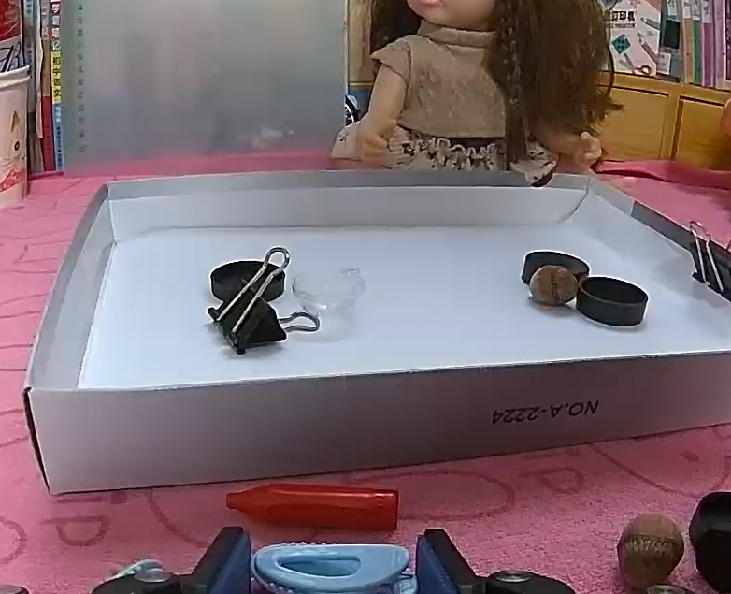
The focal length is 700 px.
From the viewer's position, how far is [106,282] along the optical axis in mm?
321

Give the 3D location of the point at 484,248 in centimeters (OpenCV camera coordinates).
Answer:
(6.7, -2.8, 38.8)

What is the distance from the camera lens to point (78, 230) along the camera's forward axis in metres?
0.293

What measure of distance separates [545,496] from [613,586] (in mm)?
39

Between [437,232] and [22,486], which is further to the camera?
[437,232]

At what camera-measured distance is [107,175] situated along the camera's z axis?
515 millimetres

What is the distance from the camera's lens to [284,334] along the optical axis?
270 mm

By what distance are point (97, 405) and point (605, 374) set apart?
0.150 meters

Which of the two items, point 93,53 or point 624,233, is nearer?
point 624,233

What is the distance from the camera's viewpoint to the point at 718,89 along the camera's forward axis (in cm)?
63.9

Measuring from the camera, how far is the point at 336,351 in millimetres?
272

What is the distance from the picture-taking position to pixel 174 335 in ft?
0.907

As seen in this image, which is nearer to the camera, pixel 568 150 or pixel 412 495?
pixel 412 495

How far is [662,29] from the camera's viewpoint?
0.592 meters

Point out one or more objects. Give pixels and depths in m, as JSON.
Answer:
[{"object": "red crayon", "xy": [314, 507], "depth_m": 0.179}, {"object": "doll", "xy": [473, 42], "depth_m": 0.472}, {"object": "black binder clip", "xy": [249, 313], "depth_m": 0.272}, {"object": "silver box", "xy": [436, 426], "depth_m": 0.202}, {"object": "light blue hair clip", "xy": [333, 580], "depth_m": 0.144}]

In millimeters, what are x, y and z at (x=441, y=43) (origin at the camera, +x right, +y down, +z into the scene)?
(55, -184, 480)

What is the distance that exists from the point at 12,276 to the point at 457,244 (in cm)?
24.3

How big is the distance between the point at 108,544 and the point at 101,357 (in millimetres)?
101
